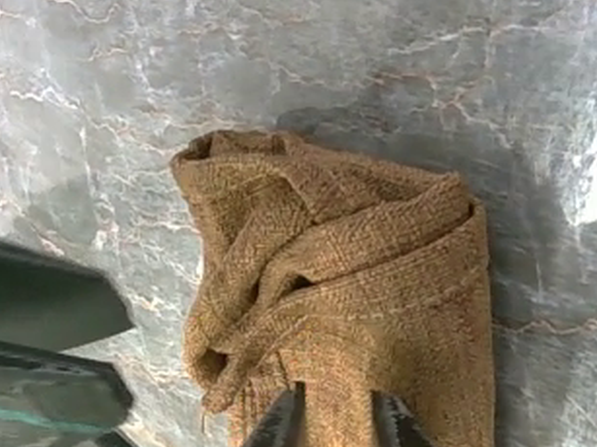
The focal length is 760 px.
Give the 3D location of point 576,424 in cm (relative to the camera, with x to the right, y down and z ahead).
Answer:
(5.5, 4.0, 14.4)

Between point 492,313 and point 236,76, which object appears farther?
point 236,76

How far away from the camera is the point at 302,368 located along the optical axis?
170mm

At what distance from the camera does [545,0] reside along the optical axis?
12.6 centimetres

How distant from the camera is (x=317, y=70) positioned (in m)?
0.168

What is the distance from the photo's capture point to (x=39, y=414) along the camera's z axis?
123mm

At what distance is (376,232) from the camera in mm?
133

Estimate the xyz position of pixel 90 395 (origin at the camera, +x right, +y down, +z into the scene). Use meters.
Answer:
(-0.034, 0.028, 0.125)

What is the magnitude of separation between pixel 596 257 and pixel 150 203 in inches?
5.53

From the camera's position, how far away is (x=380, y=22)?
0.498 feet

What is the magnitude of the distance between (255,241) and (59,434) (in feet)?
0.173

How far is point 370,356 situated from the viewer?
145 mm

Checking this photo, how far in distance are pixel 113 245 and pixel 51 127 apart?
0.147ft

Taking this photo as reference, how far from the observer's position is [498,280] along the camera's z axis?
0.148 m

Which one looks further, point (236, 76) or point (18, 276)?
point (236, 76)

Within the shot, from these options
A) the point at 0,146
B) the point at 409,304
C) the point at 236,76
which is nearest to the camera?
the point at 409,304

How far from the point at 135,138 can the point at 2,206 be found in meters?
0.113

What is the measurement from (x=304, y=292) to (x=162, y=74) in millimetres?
89

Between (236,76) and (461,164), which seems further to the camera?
(236,76)

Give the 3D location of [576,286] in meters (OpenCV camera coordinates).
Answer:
(0.051, 0.012, 0.136)

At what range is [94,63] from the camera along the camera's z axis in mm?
232

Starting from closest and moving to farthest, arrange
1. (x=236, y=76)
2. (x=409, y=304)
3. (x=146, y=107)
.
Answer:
(x=409, y=304), (x=236, y=76), (x=146, y=107)

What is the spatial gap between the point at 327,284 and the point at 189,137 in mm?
84
